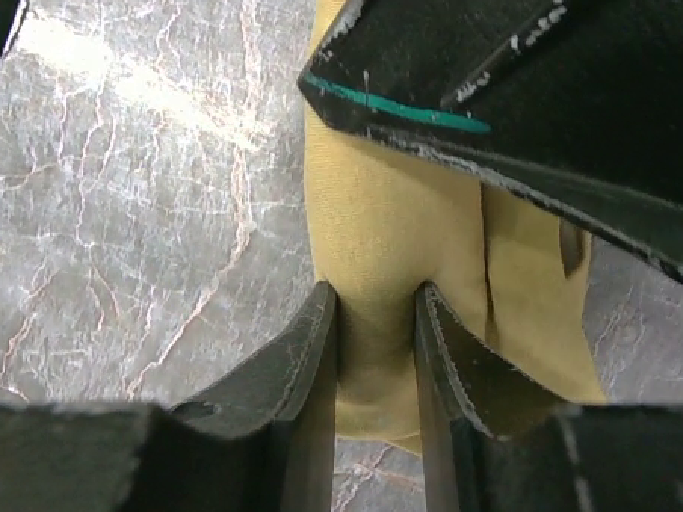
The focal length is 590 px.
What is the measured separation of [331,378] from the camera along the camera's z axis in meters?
0.123

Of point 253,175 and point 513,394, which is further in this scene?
point 253,175

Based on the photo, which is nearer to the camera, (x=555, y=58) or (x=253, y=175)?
(x=555, y=58)

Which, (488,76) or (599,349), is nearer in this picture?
(488,76)

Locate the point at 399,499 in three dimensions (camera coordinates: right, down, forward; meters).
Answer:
(0.019, 0.076, 0.190)

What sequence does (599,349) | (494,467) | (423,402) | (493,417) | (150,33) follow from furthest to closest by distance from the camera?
(599,349)
(150,33)
(423,402)
(493,417)
(494,467)

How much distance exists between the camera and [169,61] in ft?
0.491

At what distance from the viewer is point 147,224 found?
0.537ft

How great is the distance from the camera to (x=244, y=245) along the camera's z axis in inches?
6.48

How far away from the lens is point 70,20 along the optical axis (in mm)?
147

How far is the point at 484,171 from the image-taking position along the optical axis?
0.092 m

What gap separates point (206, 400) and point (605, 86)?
2.61 inches

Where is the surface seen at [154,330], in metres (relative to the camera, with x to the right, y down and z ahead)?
(-0.053, 0.021, 0.174)

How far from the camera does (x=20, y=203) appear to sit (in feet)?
0.534

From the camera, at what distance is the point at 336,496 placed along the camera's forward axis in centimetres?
19.0

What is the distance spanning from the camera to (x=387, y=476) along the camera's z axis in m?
0.188

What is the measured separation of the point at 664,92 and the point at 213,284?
0.424 feet

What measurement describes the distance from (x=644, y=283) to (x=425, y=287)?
0.072 meters

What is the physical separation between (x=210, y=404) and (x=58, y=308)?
0.363 ft

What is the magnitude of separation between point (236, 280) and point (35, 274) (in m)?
0.055

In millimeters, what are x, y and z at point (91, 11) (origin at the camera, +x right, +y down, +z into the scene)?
(-62, -61, 146)

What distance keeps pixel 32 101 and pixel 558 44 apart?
13.5cm

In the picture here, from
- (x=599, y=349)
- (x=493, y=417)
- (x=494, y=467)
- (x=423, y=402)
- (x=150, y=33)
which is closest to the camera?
(x=494, y=467)
